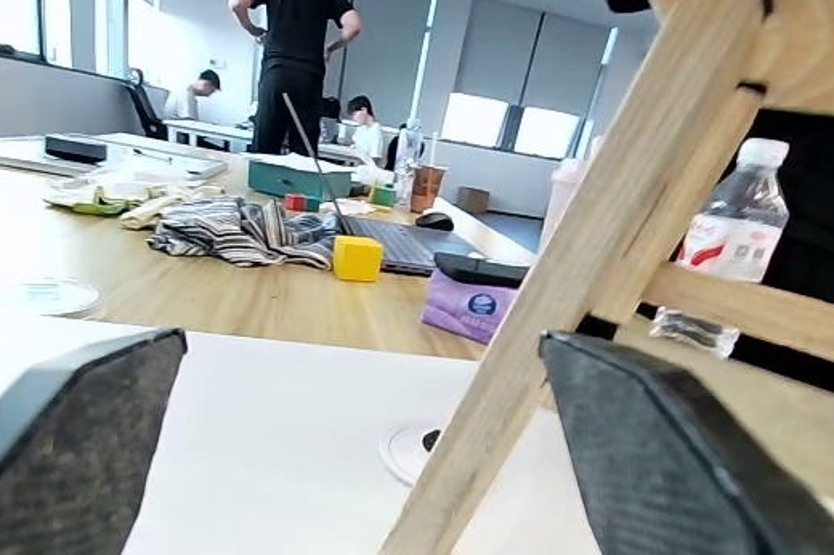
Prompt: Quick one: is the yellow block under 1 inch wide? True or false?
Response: false

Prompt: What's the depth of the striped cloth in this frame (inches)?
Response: 21.9 inches

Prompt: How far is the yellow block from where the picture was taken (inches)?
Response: 22.2 inches

